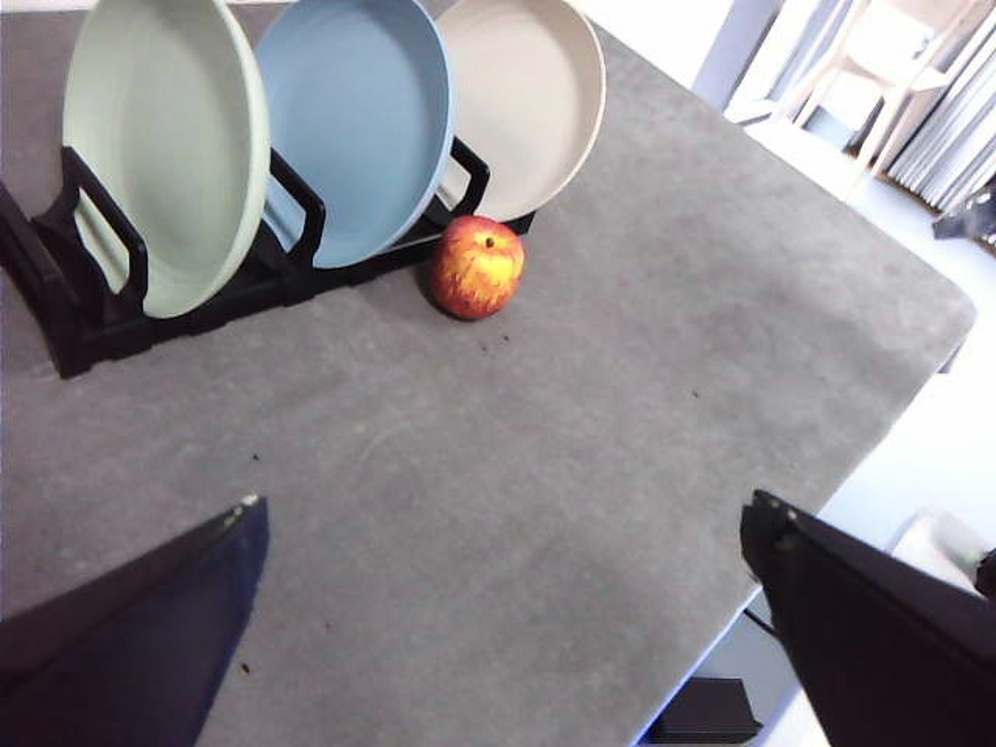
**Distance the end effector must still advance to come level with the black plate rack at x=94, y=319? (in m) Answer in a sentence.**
Along where the gripper points, the separation between its tips and the black plate rack at x=94, y=319 is 0.304 meters.

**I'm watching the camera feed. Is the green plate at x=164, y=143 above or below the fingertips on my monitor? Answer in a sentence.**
The green plate at x=164, y=143 appears above the fingertips in the image.

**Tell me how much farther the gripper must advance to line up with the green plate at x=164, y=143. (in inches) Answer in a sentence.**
The remaining forward travel before the fingers are even with the green plate at x=164, y=143 is 14.4 inches.

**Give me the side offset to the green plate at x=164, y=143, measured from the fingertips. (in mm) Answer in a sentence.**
Taken left-right from the claw, the green plate at x=164, y=143 is located 219 millimeters to the left.

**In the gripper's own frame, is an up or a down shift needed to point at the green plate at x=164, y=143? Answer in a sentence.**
In gripper coordinates, pointing straight at the green plate at x=164, y=143 requires the gripper to move up.

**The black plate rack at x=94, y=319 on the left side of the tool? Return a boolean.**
True

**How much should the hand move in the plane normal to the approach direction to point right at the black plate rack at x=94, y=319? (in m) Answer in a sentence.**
The in-plane displacement from the gripper axis to the black plate rack at x=94, y=319 amounts to 0.249 meters to the left and 0.047 meters down.

